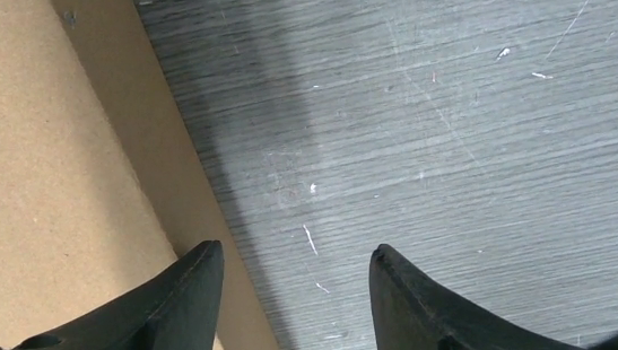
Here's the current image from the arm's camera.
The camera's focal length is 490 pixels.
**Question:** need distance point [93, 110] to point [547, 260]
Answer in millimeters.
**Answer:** 198 millimeters

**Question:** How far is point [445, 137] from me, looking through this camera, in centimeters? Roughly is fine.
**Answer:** 19 centimeters

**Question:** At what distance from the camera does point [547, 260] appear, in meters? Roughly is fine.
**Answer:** 0.22 meters

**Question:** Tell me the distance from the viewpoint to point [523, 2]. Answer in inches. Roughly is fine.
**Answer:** 7 inches

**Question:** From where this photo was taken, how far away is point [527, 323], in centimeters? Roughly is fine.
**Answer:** 24 centimeters

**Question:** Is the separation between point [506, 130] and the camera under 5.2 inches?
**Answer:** Nope

